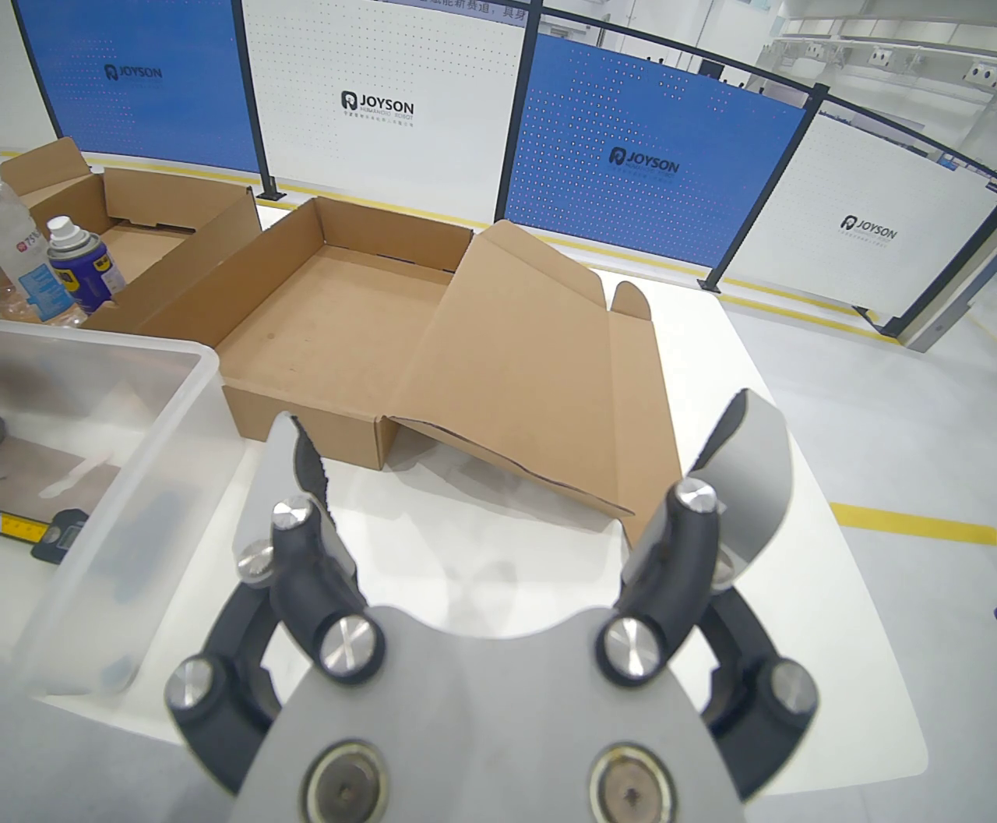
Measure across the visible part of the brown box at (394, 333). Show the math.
Physical span: about 48.5 cm
Opposite edges: (192, 278), (668, 409)
Span in the image = sqrt((668 - 192)^2 + (409 - 278)^2) = 494 px
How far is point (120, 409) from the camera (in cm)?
27.5
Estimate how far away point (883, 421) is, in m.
1.75
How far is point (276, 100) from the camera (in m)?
2.01
